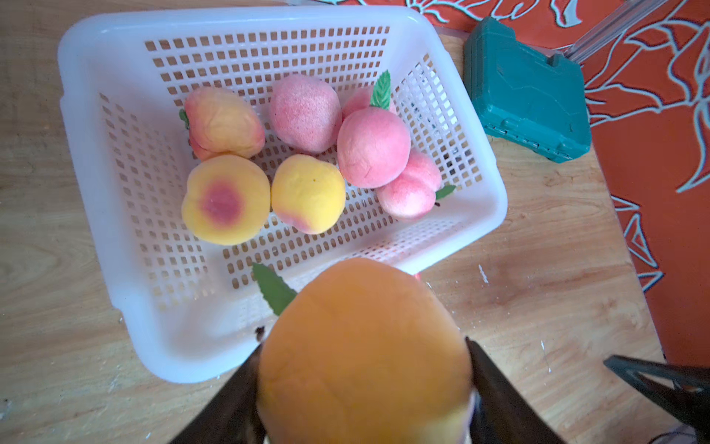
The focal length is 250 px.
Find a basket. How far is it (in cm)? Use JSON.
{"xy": [134, 59], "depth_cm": 20.8}
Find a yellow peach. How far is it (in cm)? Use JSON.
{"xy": [225, 202], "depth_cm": 21.3}
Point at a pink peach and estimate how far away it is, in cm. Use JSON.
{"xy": [304, 110], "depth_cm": 25.7}
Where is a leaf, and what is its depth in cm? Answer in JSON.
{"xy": [381, 93], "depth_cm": 24.5}
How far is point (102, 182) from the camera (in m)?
0.17
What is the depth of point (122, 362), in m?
0.23
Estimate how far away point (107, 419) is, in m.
0.22
